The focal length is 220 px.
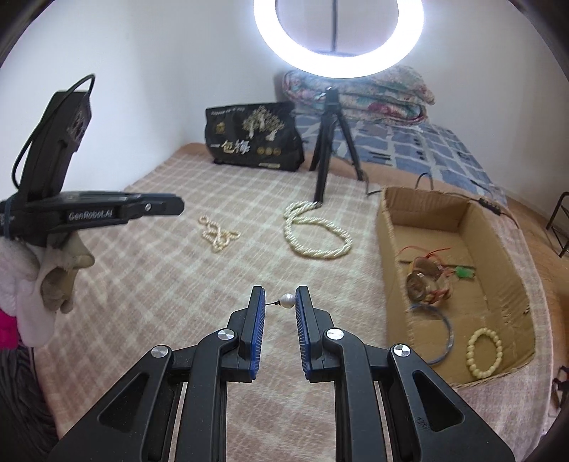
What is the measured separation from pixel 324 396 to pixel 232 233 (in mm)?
243

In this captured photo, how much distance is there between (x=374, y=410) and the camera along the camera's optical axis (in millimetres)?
40

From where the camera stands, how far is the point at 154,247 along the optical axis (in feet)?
0.985

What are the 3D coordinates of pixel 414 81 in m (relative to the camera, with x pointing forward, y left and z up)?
(0.624, -0.571, 0.661)

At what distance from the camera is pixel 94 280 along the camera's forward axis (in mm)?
253

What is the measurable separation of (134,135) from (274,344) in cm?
59.8

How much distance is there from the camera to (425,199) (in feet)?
0.881

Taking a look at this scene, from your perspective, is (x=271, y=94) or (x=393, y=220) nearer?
(x=393, y=220)

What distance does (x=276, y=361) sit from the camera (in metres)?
0.177

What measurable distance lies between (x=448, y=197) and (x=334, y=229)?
190 millimetres

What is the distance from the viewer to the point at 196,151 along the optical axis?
590 millimetres

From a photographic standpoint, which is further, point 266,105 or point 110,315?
point 266,105

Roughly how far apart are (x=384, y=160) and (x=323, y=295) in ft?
1.534

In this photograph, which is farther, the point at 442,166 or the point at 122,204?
the point at 442,166

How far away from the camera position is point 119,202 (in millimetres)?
110

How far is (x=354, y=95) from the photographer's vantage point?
841mm

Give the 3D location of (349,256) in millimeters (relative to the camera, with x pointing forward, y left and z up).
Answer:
(267, -88, -25)

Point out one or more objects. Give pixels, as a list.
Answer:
- cardboard box (498,256)
